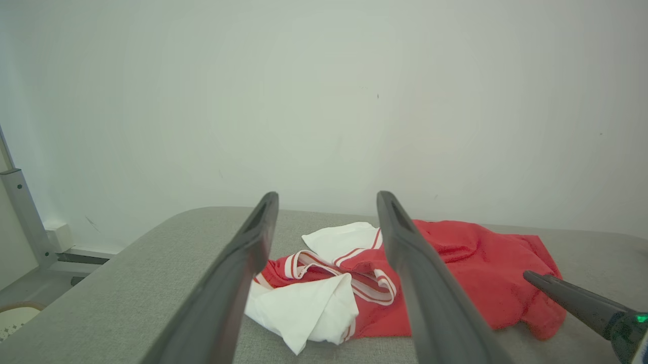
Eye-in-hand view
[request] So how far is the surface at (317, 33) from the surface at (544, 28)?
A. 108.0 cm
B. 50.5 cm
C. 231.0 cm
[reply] B
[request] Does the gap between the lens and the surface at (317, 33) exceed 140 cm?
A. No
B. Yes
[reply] A
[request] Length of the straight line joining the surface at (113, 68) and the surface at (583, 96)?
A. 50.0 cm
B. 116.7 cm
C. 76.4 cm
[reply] B
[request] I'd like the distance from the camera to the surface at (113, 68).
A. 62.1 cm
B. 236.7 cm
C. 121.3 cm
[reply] A
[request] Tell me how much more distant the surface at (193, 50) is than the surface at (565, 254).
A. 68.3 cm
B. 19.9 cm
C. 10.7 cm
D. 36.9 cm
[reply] B
